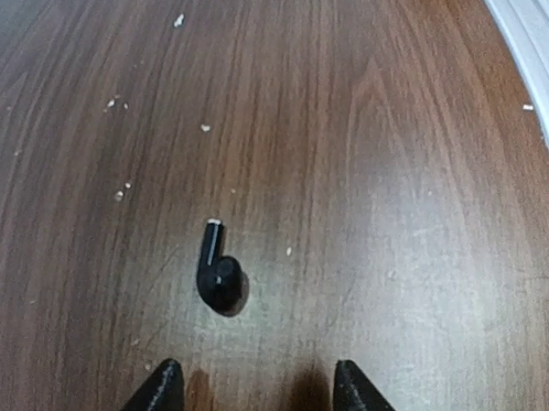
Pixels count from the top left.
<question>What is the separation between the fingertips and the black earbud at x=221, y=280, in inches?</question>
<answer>about 1.3 inches</answer>
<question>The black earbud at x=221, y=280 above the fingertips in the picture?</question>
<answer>yes</answer>
